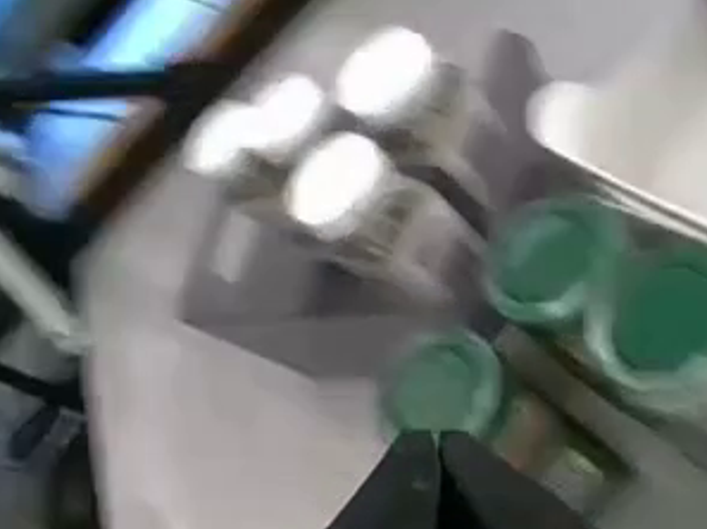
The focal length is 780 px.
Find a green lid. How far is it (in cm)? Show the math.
Location: (553, 253)
Endpoints: (509, 319), (590, 198)
Size in the image = √((590 − 509)² + (319 − 198)²) = 146 px
Actual size ≈ 4.3 cm
Depth = focal length × actual size ÷ size in the image = 780 × 4.3 ÷ 146 = 23.0 cm
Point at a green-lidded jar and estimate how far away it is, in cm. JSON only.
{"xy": [453, 389], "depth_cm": 24.0}
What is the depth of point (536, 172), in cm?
32.6
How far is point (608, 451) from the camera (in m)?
0.290
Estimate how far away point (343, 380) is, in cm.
43.1
